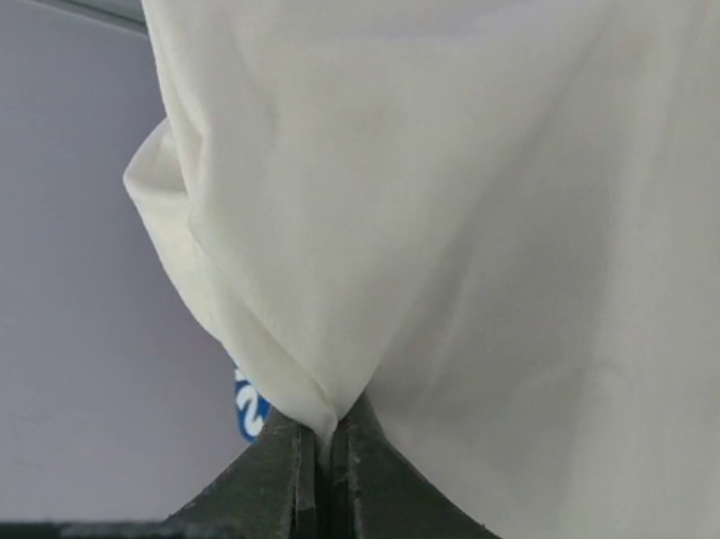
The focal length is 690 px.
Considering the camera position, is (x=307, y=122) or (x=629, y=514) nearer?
(x=307, y=122)

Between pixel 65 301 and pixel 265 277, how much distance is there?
0.31 m

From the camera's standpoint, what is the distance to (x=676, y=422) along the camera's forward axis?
173 millimetres

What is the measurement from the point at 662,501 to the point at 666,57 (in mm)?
109

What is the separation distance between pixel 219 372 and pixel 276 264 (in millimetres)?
347

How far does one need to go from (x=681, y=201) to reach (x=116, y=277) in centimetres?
33.3

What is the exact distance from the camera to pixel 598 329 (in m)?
0.16

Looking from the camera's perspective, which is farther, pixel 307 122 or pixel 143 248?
pixel 143 248

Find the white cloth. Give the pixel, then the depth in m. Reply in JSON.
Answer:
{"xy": [600, 242], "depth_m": 0.162}

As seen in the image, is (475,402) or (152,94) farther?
(152,94)

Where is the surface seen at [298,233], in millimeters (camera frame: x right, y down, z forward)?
(-12, -7, 128)

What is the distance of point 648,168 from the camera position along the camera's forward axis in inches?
6.29

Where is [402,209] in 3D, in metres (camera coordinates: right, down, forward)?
(0.008, -0.011, 0.134)

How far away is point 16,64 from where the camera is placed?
1.213 ft

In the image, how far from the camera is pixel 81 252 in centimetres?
39.6

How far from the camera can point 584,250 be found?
161mm

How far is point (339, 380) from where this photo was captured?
129mm

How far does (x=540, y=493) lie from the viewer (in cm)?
16.2
